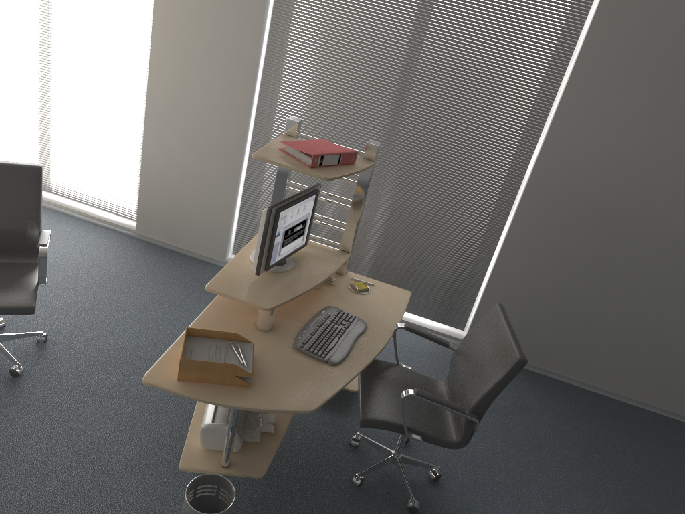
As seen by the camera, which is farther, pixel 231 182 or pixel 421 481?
pixel 231 182

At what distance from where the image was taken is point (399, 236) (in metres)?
4.43

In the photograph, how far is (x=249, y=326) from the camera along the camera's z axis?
2934 millimetres

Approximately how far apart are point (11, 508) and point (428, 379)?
209 centimetres

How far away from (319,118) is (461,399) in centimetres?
225

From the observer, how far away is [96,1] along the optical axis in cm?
425

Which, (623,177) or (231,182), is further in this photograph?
(231,182)

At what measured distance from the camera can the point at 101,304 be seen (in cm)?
402

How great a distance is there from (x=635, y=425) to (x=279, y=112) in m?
3.37

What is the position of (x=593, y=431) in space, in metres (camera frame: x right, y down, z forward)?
(1.71, 1.19, 4.03)

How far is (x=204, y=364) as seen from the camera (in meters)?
2.46

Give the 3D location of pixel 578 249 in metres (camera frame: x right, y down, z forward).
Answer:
(1.62, -0.05, 4.08)

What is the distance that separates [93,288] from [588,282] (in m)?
3.47

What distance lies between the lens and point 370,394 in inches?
118

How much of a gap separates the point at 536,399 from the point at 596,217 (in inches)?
52.4

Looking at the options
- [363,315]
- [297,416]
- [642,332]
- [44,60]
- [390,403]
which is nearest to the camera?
[390,403]

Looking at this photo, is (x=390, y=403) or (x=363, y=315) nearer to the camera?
(x=390, y=403)

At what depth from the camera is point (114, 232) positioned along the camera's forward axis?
4.89m

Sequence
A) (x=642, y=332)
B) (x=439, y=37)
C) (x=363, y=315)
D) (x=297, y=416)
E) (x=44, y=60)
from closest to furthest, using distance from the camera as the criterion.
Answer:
(x=363, y=315) < (x=297, y=416) < (x=439, y=37) < (x=642, y=332) < (x=44, y=60)

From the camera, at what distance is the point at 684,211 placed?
381 cm

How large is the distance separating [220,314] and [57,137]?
2.78m

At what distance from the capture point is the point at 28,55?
15.0 ft

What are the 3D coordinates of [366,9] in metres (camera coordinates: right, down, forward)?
(0.15, -1.61, 3.85)
